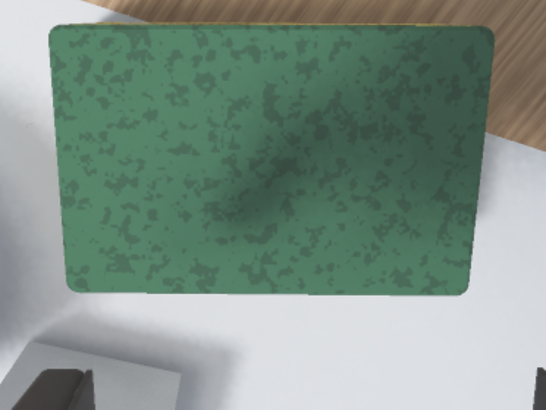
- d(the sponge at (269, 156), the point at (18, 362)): 104 mm
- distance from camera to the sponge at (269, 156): 149 mm
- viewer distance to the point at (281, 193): 152 mm
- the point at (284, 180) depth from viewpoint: 151 mm
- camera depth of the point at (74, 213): 152 mm
